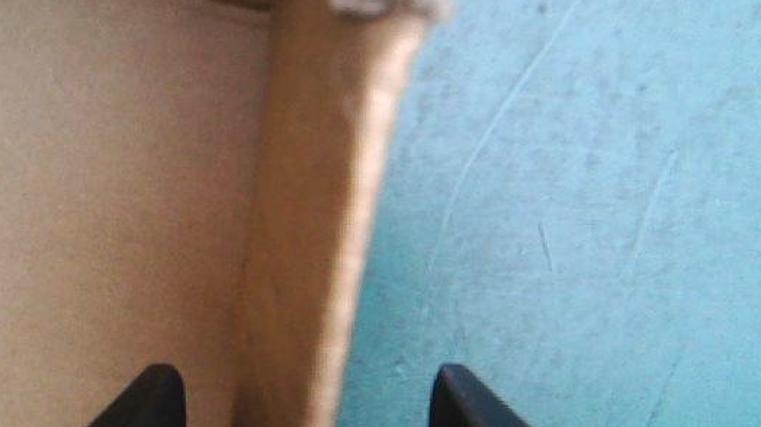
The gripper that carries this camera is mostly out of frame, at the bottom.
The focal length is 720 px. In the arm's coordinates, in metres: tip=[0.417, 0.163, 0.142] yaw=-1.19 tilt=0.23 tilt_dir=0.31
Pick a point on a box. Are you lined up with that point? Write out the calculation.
Box: pixel (111, 122)
Going straight down, the gripper lands at: (295, 325)
Gap right in the picture ≈ -0.045 m
Gap up in the picture ≈ 0.049 m
Picture right, in the arm's axes = (cos(yaw), sin(yaw)) = (cos(-1.19), sin(-1.19)) = (0.372, -0.928)
Picture up, in the arm's axes = (-sin(yaw), cos(yaw)) = (0.928, 0.372)
Move = gap right × picture right + gap up × picture up = -0.045 × (0.372, -0.928) + 0.049 × (0.928, 0.372) = (0.029, 0.060) m
Target = tip + move = (0.417, 0.163) + (0.029, 0.060) = (0.446, 0.223) m
Distance to move = √(0.029² + 0.060²) = 0.067 m
Lined up (within 0.02 m)? 0.067 ≥ 0.02, so no
